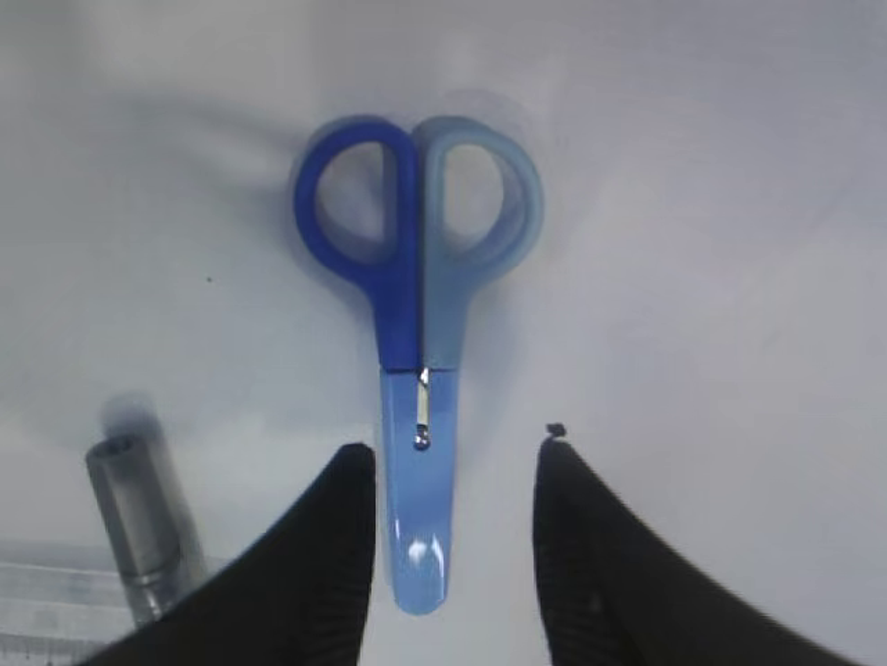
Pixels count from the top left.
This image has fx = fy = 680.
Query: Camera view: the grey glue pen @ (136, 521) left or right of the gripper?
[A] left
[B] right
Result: A
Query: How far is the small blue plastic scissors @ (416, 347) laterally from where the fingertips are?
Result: 0.009 meters to the left
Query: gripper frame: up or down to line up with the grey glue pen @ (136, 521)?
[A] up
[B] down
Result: B
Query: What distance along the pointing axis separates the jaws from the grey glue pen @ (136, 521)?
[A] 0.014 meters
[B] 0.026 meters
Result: B
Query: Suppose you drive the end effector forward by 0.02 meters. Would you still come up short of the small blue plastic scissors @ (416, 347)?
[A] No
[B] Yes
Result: B
